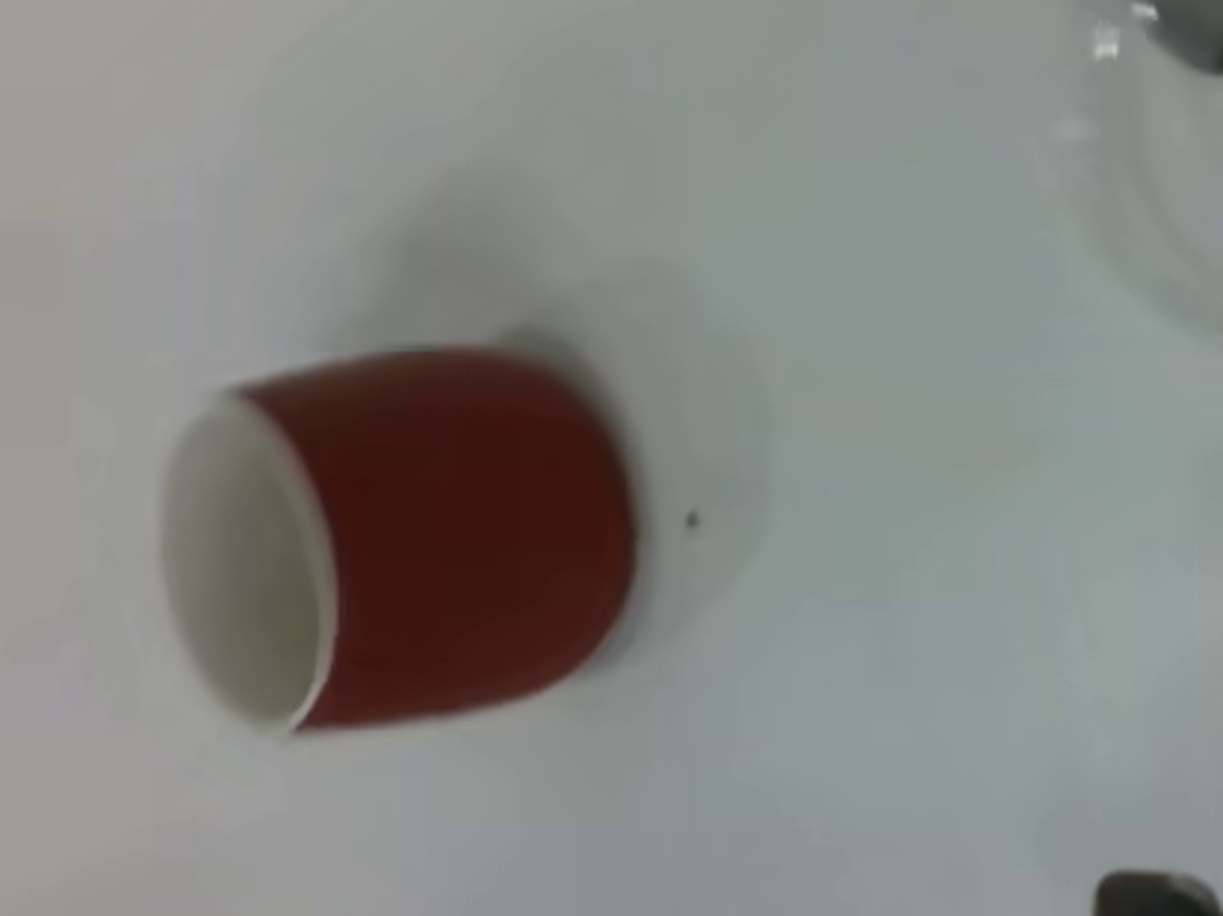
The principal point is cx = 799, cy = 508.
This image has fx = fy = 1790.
Query: Camera-frame coordinates of the red cup (x right, y down, z forward), in m?
Result: (-0.089, 0.004, 0.397)
